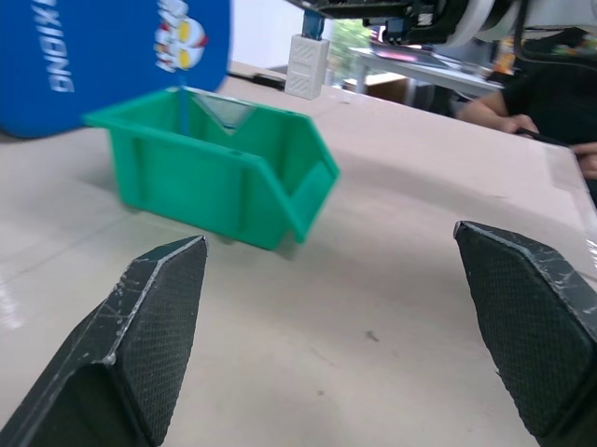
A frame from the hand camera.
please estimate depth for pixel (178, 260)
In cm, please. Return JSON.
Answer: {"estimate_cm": 8.0}
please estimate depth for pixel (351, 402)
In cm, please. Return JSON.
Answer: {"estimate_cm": 17.8}
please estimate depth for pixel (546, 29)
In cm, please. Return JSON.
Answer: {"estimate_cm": 25.1}
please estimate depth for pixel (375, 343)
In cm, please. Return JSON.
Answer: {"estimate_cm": 21.1}
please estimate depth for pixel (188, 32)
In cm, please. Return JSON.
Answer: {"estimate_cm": 49.0}
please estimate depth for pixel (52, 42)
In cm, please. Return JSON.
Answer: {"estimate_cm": 35.4}
